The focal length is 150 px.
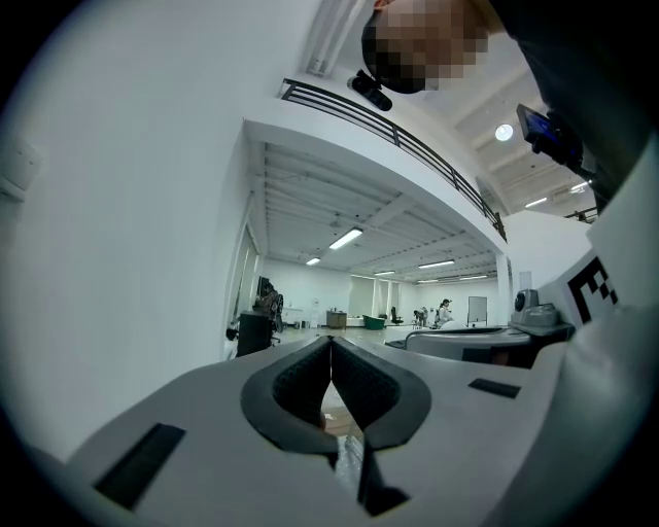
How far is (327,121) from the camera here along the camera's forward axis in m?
1.132

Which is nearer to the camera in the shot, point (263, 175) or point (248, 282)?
point (263, 175)

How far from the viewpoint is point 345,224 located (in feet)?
10.251

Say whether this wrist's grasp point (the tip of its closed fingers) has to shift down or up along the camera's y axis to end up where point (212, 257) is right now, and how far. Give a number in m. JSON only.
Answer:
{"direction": "up", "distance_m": 0.102}

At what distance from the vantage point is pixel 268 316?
6.769 feet

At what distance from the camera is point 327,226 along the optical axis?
3317 millimetres

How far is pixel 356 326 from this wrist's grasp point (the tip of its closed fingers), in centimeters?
757.7

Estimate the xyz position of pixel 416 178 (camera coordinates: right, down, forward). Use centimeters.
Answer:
(96.7, -93.6, 145.1)

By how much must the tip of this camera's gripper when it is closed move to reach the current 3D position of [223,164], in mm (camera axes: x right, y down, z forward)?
(-771, -783, 788)

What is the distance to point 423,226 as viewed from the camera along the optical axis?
276.1 centimetres

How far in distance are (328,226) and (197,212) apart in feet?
8.955

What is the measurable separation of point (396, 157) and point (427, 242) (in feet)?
8.925

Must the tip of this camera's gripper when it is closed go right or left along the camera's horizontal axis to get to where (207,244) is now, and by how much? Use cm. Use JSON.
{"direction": "left", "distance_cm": 91.3}

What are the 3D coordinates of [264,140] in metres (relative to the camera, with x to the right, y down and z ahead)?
(-0.564, -1.085, 1.100)

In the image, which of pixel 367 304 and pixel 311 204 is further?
pixel 367 304

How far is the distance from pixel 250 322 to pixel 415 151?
138.16 inches

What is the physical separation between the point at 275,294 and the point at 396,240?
3120 mm

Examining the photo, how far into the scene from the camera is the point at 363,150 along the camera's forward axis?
123.1 centimetres

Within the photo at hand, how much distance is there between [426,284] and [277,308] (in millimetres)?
7254

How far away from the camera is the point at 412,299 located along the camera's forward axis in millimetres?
7105

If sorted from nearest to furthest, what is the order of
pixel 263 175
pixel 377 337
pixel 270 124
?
pixel 270 124 → pixel 263 175 → pixel 377 337

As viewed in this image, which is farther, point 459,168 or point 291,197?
point 459,168

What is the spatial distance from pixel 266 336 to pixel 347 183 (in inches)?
94.16

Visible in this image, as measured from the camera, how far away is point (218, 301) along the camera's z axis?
144.1 centimetres

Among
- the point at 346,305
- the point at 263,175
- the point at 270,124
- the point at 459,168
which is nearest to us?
the point at 270,124

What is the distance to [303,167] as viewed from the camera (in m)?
1.736

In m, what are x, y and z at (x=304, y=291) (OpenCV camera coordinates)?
(-0.991, 1.165, 6.288)
